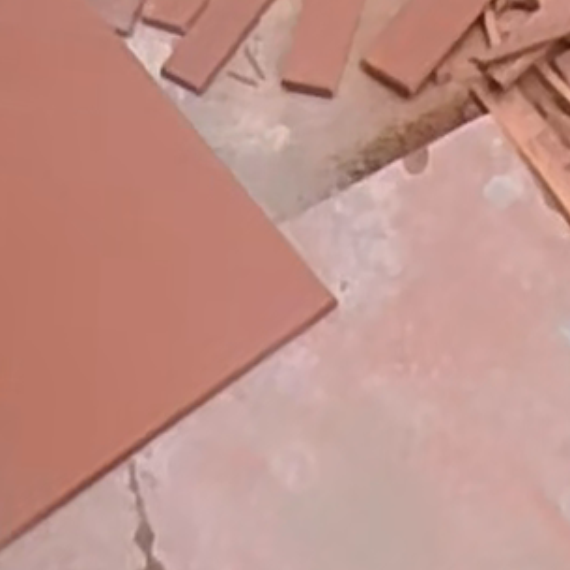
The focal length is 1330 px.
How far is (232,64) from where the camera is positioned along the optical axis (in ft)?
4.712

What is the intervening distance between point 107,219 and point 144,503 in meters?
0.296

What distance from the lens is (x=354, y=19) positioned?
144.0 cm

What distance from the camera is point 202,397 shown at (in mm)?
1227

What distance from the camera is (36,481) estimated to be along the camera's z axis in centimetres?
120.9

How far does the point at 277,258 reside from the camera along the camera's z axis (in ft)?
4.194

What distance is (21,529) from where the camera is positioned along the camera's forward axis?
1195 millimetres

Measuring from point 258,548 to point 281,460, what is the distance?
8.2 cm

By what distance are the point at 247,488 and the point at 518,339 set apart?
0.279 metres

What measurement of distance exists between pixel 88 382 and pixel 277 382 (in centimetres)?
17.4

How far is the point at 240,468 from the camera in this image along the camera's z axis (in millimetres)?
1190

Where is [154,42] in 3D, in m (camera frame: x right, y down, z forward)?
(-0.138, -0.259, 1.452)

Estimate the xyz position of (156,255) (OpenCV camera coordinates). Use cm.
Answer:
(-12.3, -2.8, 130.0)

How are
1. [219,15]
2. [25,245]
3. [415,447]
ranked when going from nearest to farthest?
[415,447] < [25,245] < [219,15]

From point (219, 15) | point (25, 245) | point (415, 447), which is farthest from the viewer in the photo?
point (219, 15)

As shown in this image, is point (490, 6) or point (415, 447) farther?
point (490, 6)

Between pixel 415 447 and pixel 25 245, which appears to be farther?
pixel 25 245

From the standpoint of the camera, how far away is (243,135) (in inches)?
54.95

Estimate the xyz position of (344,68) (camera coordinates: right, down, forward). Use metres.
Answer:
(0.064, -0.229, 1.416)

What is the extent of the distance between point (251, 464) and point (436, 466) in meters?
0.166

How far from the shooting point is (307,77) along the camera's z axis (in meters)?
1.421

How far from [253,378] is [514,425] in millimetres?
244
